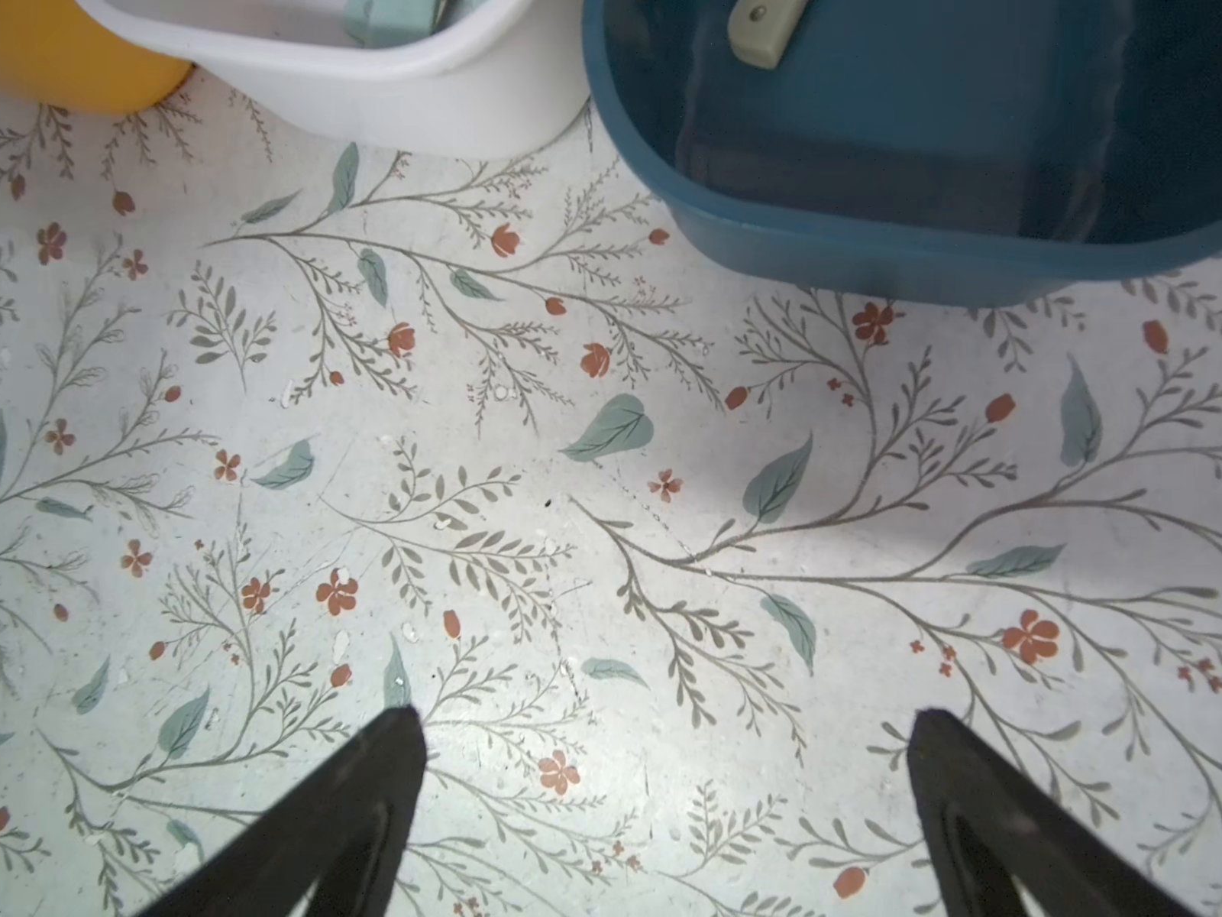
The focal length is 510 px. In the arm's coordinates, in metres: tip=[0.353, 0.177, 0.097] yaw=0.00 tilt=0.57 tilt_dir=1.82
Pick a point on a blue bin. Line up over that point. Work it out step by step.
Blue bin: at (965, 150)
Going straight down, the gripper lands at: (706, 628)
Gap right in the picture ~ 0.086 m
Gap up in the picture ~ 0.150 m
Picture right, in the arm's axes = (cos(yaw), sin(yaw)) = (cos(0.00), sin(0.00)) = (1.000, 0.000)
Picture up, in the arm's axes = (-sin(yaw), cos(yaw)) = (0.000, 1.000)
Move = gap right * picture right + gap up * picture up = 0.086 * (1.000, 0.000) + 0.150 * (0.000, 1.000) = (0.086, 0.150) m
Target = tip + move = (0.353, 0.177) + (0.086, 0.150) = (0.439, 0.327) m
Distance to move = sqrt(0.086**2 + 0.150**2) = 0.173 m
Lined up before moving (within 0.02 m)? 0.173 >= 0.02, so no
